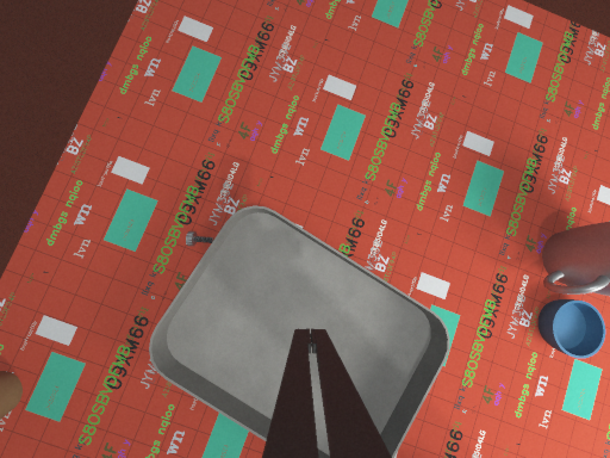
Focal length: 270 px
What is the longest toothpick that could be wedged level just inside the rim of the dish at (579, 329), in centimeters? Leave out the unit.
7
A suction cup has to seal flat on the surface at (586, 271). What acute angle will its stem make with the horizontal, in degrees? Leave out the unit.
3
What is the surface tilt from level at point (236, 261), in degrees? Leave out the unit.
0
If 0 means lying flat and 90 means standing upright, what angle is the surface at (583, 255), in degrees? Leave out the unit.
87
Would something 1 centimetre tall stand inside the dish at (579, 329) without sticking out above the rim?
yes
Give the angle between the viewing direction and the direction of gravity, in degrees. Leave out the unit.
6
